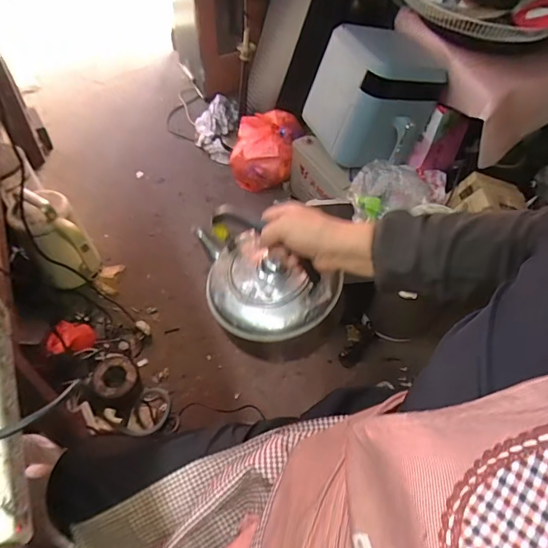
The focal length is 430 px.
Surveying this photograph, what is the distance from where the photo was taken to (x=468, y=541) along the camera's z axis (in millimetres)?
192

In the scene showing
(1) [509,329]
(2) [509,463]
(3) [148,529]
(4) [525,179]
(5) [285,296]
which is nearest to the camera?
(2) [509,463]

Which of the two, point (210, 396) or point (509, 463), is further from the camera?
point (210, 396)

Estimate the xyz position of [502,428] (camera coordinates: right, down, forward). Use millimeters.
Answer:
(104, 70, 196)

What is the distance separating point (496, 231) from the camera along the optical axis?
0.450 meters

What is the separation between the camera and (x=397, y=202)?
119.7 cm

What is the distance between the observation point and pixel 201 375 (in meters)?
1.189

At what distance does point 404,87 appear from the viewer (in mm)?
1198

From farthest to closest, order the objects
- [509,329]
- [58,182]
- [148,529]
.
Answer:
[58,182]
[148,529]
[509,329]

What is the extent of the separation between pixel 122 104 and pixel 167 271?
911mm

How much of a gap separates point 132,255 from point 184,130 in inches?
26.54

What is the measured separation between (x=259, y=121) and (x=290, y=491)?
53.45 inches

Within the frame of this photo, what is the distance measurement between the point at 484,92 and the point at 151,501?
1289 mm

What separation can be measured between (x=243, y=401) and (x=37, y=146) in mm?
1234

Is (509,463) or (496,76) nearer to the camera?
(509,463)

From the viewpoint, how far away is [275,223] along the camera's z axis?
1.844 feet

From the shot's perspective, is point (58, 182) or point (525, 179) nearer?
point (525, 179)

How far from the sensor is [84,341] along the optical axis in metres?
1.120

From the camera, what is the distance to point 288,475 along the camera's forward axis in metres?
0.382

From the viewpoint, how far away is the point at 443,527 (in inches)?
7.88

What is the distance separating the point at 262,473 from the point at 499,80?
123.4 centimetres

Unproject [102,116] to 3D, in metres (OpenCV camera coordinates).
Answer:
(-0.700, -0.642, 1.760)

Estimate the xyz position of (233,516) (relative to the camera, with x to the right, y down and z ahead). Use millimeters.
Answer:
(-46, 276, 491)
